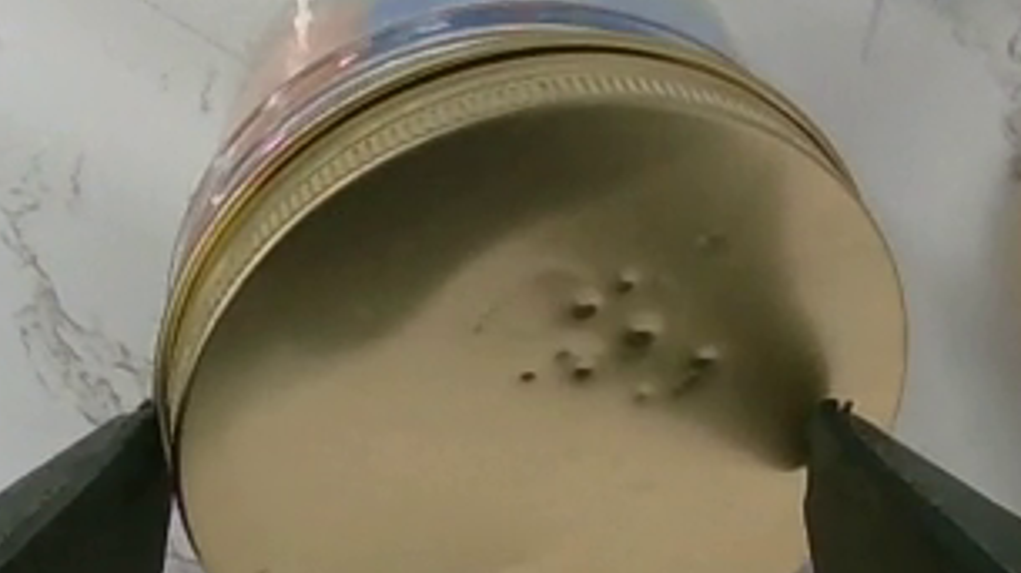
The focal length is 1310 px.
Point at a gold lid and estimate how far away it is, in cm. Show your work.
Position in the image: (503, 356)
Edges: (183, 500), (886, 248)
Apparent size = √((886 - 183)² + (500 - 248)²) = 747 px
Real size ≈ 7.8 cm
Depth = focal length × real size / apparent size = 1310 × 7.8 / 747 = 13.7 cm
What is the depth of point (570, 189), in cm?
12.7
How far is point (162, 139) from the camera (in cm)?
20.1
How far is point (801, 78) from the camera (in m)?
0.200
